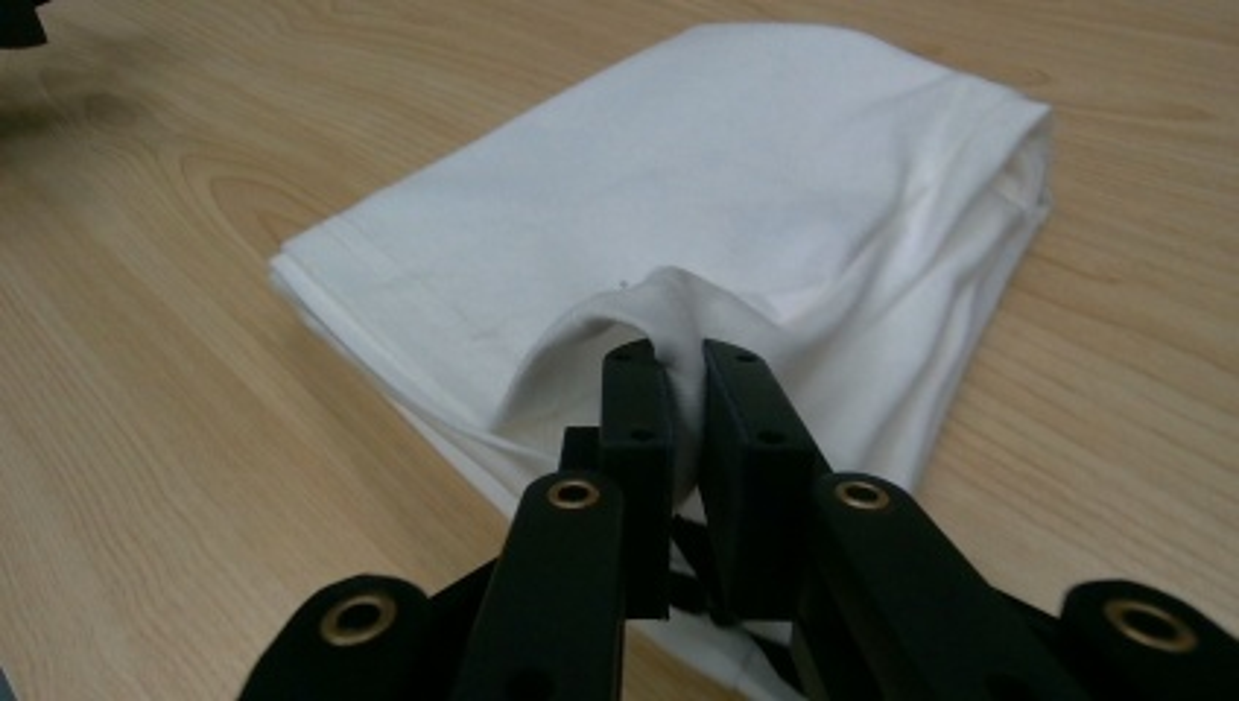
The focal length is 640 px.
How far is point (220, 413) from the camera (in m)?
0.186
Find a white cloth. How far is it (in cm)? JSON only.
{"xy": [767, 197], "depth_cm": 17.3}
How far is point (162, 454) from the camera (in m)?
0.179
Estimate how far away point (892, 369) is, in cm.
13.8
